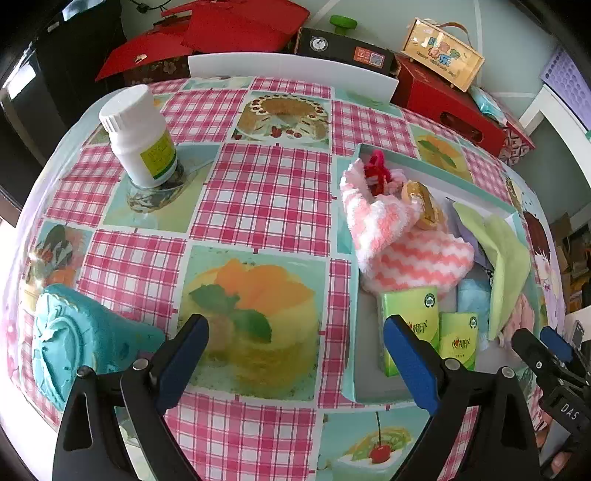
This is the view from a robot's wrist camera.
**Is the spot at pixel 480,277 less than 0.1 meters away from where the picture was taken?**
No.

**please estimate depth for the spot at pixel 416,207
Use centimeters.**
13.3 centimeters.

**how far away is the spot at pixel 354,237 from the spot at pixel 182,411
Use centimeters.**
18.4 centimeters.

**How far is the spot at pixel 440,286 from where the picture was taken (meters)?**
0.157 meters.

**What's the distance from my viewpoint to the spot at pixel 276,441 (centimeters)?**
12.9 centimeters.

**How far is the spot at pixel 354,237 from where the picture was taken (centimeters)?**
14.0 centimeters.

